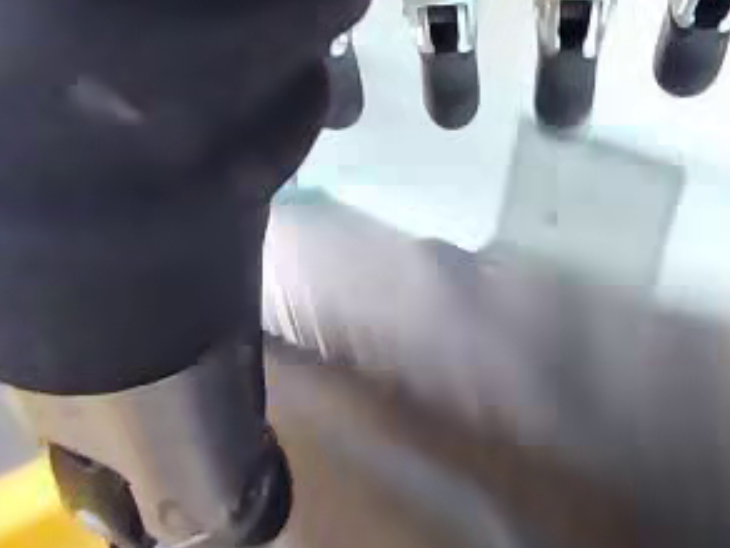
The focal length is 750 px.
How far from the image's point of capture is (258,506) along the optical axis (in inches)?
3.96

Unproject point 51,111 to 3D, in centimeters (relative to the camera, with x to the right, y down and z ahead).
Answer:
(-1.9, -1.0, 5.1)

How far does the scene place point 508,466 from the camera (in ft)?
0.512

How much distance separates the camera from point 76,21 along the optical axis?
0.047m

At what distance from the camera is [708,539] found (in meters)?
0.133

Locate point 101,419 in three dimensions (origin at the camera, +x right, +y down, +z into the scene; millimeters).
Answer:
(-25, 14, 79)

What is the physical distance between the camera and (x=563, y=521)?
0.146 m

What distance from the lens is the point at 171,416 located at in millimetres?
81

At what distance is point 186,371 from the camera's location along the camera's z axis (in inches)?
3.07

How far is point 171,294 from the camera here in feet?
0.225

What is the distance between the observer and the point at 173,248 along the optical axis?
0.065 metres

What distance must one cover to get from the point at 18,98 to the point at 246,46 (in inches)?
0.57

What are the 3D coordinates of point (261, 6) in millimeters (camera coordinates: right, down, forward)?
(-7, -18, 53)
